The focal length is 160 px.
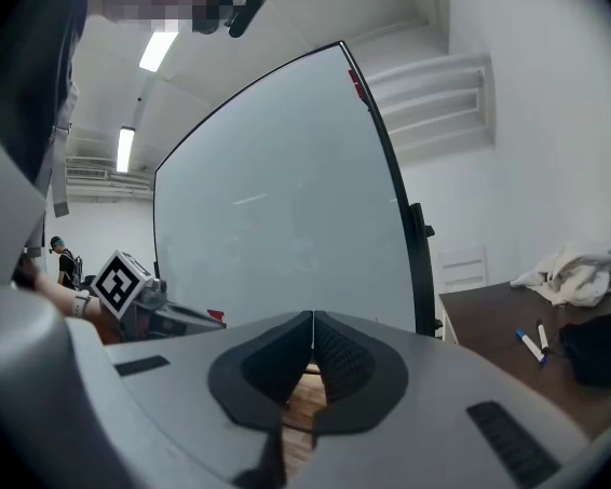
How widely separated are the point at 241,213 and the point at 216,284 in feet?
0.936

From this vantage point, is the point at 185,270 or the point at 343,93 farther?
the point at 185,270

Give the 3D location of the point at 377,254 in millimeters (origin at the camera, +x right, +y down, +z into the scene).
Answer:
(150, 22, 322)

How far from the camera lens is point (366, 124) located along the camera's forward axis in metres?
0.303

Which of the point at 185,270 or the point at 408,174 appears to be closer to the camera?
the point at 185,270

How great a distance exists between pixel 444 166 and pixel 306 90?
132.2 cm

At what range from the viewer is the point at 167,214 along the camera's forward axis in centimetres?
72.9

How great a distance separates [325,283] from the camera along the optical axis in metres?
0.378

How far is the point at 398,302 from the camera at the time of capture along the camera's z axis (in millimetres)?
306

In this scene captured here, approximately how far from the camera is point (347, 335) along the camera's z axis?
7.5cm

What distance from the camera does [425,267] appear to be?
0.877 ft

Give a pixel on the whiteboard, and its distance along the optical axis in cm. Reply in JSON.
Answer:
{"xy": [285, 202], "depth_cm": 41.1}

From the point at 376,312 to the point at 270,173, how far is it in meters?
0.442

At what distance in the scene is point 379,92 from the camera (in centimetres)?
90.5

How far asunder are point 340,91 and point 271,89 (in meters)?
0.254

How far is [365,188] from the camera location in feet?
1.057

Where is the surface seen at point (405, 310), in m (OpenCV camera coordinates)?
(0.210, 0.144, 0.300)

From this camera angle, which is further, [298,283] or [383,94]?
[383,94]
